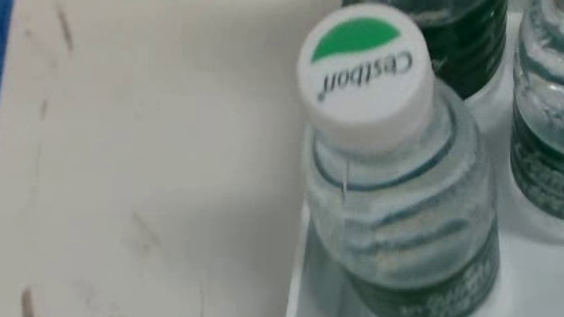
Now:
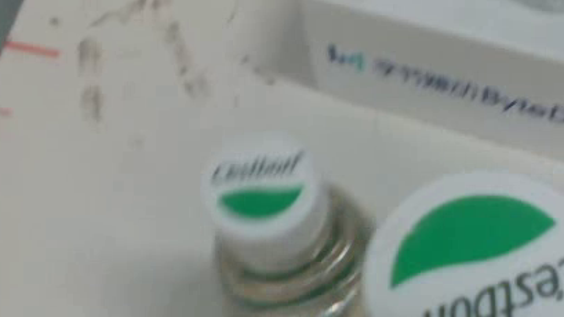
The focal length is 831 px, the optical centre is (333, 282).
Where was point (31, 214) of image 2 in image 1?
out of view
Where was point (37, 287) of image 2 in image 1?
out of view
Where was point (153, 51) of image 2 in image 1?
out of view
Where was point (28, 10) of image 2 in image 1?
out of view
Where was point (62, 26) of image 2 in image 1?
out of view
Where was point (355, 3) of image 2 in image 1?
out of view
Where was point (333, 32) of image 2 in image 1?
out of view
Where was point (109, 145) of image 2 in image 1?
out of view
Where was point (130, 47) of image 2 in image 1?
out of view
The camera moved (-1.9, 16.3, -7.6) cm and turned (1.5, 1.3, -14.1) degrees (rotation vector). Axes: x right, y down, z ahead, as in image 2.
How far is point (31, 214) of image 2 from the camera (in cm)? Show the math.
Same point in image 1: out of view, so can't triangulate
Depth by eye ~ 43.8 cm
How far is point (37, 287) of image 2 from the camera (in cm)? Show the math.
Same point in image 1: out of view, so can't triangulate
Depth by eye ~ 42.5 cm
